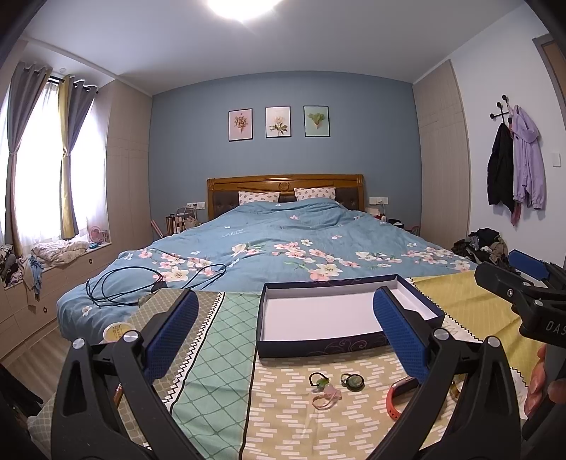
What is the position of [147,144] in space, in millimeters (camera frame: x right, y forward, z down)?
(-1891, 2393, -1145)

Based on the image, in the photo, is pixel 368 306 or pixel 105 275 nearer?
pixel 368 306

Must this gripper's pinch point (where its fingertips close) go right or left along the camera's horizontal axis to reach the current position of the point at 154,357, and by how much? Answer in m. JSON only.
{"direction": "left", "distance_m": 0.049}

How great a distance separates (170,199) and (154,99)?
1526mm

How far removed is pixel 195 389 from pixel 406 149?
2934 millimetres

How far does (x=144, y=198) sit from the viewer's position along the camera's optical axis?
2.447 meters

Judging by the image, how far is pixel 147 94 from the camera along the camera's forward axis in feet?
7.077

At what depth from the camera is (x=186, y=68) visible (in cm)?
182.2

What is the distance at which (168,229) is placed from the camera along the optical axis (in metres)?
2.288

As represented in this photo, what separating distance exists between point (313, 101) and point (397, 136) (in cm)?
111.8

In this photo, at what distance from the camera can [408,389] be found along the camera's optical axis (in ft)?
0.546

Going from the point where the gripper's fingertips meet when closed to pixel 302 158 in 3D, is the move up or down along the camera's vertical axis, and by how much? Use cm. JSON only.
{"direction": "up", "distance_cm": 83.1}

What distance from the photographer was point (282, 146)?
238.6cm

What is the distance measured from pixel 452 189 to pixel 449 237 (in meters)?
0.523

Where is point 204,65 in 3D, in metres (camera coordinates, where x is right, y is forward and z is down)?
(-0.935, 1.860, -1.867)

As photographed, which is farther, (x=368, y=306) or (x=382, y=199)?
(x=382, y=199)

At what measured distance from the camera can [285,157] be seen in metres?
2.408

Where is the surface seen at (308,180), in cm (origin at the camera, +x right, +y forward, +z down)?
(25.0, 235.9, -51.8)

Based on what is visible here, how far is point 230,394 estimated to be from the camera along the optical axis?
7.41 inches

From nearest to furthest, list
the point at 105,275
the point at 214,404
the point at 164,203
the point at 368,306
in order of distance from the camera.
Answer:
the point at 214,404 < the point at 368,306 < the point at 105,275 < the point at 164,203

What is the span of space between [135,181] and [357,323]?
2.856m

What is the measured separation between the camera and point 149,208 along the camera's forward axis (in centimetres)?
256.2

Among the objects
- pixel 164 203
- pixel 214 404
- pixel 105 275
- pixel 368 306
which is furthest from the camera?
pixel 164 203

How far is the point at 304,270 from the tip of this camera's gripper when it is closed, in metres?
0.572

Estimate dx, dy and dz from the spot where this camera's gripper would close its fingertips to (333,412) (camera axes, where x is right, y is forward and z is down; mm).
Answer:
(50, 32, 158)

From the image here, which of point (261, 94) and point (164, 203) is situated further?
point (164, 203)

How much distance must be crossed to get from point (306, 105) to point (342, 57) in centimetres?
75.8
